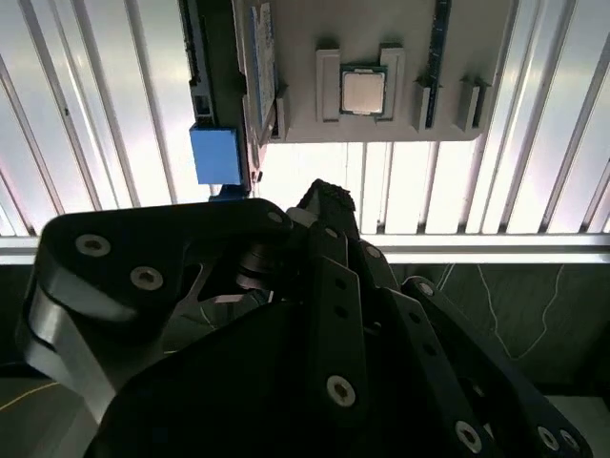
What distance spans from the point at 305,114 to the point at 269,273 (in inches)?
8.83

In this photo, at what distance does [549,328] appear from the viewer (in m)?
1.634

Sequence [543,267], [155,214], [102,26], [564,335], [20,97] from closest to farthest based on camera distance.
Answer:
[155,214]
[102,26]
[20,97]
[543,267]
[564,335]

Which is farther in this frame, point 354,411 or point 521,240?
point 521,240

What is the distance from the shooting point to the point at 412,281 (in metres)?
0.119

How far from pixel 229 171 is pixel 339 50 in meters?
0.163

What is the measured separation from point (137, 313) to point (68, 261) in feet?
0.051

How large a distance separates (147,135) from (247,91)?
20.7 cm

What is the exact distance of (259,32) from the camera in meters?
0.200

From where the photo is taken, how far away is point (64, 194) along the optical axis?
0.366 metres

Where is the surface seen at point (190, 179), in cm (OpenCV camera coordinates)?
(-10.6, -4.4, 35.5)

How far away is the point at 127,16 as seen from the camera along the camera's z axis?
11.06 inches

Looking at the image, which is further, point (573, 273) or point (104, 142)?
point (573, 273)

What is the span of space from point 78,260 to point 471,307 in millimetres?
1702

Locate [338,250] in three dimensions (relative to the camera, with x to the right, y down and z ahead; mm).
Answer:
(11, 7, 115)

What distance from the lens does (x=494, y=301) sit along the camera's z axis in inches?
60.79

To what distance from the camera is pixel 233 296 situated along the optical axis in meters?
0.109

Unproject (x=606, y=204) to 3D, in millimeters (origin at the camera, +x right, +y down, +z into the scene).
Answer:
(288, -21, 355)

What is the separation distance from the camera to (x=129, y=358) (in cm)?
6.9

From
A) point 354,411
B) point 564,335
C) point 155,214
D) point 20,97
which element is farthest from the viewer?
point 564,335

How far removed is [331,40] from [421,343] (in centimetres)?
25.3

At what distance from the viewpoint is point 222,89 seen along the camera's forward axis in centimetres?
15.9

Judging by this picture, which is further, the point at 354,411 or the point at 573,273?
the point at 573,273
